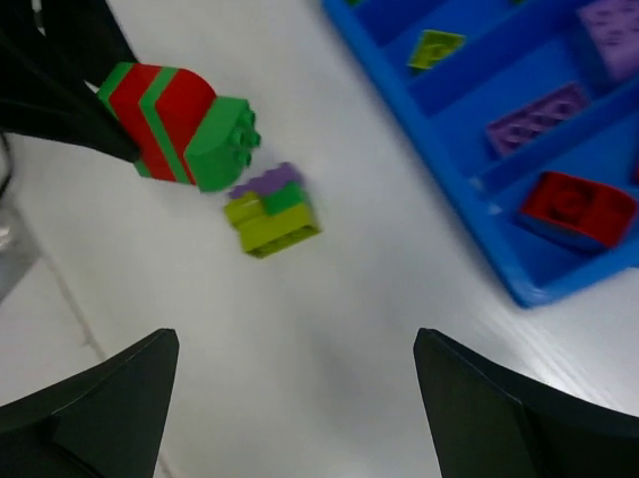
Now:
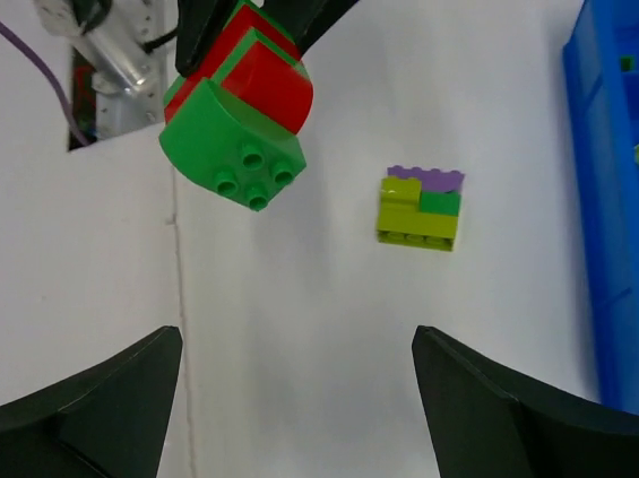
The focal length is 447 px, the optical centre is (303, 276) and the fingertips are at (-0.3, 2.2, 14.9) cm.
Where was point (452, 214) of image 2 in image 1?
[299, 201]
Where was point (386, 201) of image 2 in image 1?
[238, 224]
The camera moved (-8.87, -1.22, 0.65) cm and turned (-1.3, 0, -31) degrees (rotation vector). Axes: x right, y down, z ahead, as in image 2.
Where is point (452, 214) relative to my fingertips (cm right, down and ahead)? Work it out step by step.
Match in image 1: (299, 201)
Lens distortion: small
Without the rotation = (299, 201) rotated by (1.3, 0, 31) degrees = (341, 200)
Disparity in x = 341 − 452 = -111 px
Pixels from centre = 341 − 303 = 38 px
Depth = (focal length × move right − pixels from centre × move ahead) / disparity = (447 × (-8.87) − 38 × 0.65) / (-111) = (-3964.89 − 24.7) / (-111) = -3989.59 / (-111) = 35.9 cm
Right of the camera ≈ 12.1 cm
Down from the camera ≈ -5.1 cm
From the fingertips = (right, down, depth) − fingertips = (12.1, -5.1, 35.9) − (-0.3, 2.2, 14.9) = (12.4, -7.3, 21.0) cm
Would closing now pinch that exact spot? no
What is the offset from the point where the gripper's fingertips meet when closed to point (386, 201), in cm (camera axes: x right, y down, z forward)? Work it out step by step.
Match in image 1: (238, 224)
Lens distortion: small
Without the rotation = (238, 224) rotated by (1.3, 0, 31) degrees = (277, 188)
Disparity in x = 277 − 386 = -109 px
Pixels from centre = 277 − 303 = -26 px
Depth = (focal length × move right − pixels from centre × move ahead) / disparity = (447 × (-8.87) − (-26) × 0.65) / (-109) = (-3964.89 − (-16.9)) / (-109) = -3947.99 / (-109) = 36.2 cm
Right of the camera = (x − centre x) × depth / focal length = (386 − 303) × 36.2 / 447 = 6.7 cm
Down from the camera = (y − centre y) × depth / focal length = (201 − 276) × 36.2 / 447 = -6.1 cm
From the fingertips = (right, down, depth) − fingertips = (6.7, -6.1, 36.2) − (-0.3, 2.2, 14.9) = (7.0, -8.3, 21.3) cm
Would closing now pinch that exact spot? no
